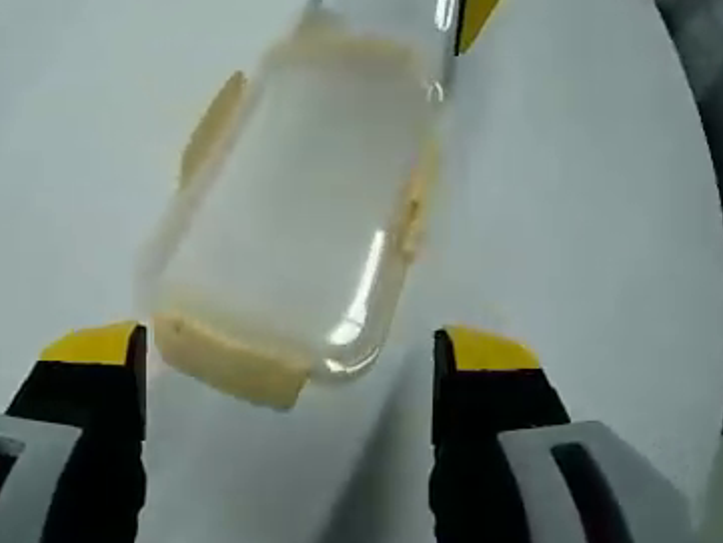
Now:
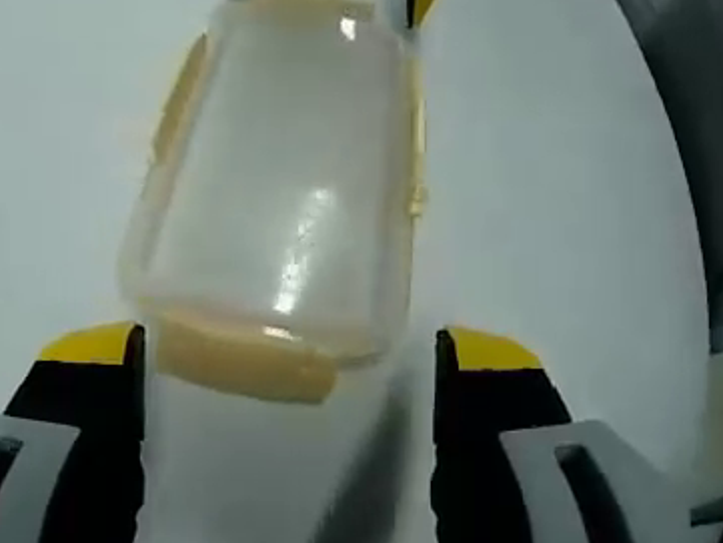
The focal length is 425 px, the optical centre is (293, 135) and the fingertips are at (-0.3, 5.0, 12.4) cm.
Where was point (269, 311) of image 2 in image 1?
[267, 320]
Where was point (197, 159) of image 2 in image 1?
[224, 184]
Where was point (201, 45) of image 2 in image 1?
[235, 82]
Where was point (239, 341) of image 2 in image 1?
[235, 346]
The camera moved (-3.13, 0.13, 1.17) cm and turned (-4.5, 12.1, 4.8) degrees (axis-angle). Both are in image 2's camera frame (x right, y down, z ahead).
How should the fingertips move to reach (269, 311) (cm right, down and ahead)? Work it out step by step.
Same point in image 1: (267, 320)
Lens distortion: small
Without the rotation = (267, 320) rotated by (4.5, -12.1, -4.8) degrees = (191, 292)
Shift in x = 191 - 269 = -78 px
Pixels from centre = 191 - 293 = -102 px
Depth = (focal length × move right - pixels from centre × move ahead) / shift = (425 × (-3.13) - (-102) × 1.17) / (-78) = (-1330.25 - (-119.34)) / (-78) = -1210.91 / (-78) = 15.5 cm
Right of the camera ≈ -0.9 cm
Down from the camera ≈ 6.8 cm
Offset = (right, down, depth) - fingertips = (-0.9, 6.8, 15.5) - (-0.3, 5.0, 12.4) = (-0.6, 1.8, 3.1) cm
Between the fingers? no
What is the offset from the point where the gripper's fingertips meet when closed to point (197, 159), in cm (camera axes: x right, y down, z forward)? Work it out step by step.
Same point in image 1: (224, 184)
Lens distortion: small
Without the rotation = (224, 184) rotated by (4.5, -12.1, -4.8) degrees = (131, 162)
Shift in x = 131 - 197 = -66 px
Pixels from centre = 131 - 293 = -162 px
Depth = (focal length × move right - pixels from centre × move ahead) / shift = (425 × (-3.13) - (-162) × 1.17) / (-66) = (-1330.25 - (-189.54)) / (-66) = -1140.71 / (-66) = 17.3 cm
Right of the camera = (x - centre x) × depth / focal length = (197 - 293) × 17.3 / 425 = -3.9 cm
Down from the camera = (y - centre y) × depth / focal length = (159 - 135) × 17.3 / 425 = 1.0 cm
Offset = (right, down, depth) - fingertips = (-3.9, 1.0, 17.3) - (-0.3, 5.0, 12.4) = (-3.6, -4.0, 4.9) cm
Between the fingers? no
